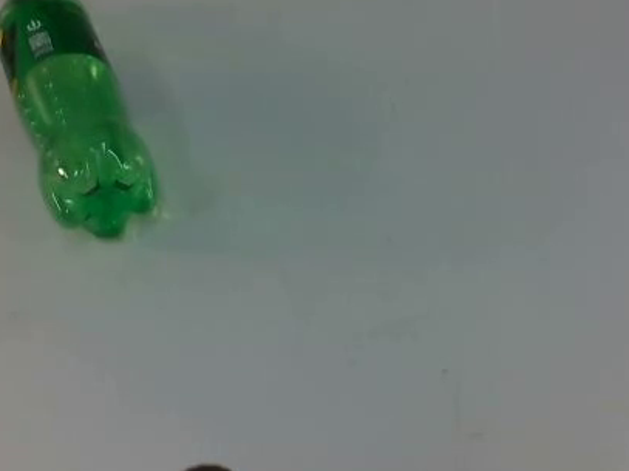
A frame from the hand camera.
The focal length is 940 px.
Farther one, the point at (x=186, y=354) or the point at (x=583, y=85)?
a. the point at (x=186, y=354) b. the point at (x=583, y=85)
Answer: b
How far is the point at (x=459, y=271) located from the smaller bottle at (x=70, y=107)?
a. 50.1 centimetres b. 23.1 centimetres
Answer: b
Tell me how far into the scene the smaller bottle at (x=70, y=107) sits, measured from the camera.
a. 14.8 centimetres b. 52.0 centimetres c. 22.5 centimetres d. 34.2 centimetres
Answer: b
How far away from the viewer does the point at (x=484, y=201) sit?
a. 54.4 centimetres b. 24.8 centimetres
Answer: a
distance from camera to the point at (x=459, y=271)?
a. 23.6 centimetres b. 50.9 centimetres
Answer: b
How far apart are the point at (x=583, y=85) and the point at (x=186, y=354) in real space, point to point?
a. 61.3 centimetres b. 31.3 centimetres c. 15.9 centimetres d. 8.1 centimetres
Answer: b
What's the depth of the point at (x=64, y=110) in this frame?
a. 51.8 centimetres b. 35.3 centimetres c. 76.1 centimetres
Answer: a
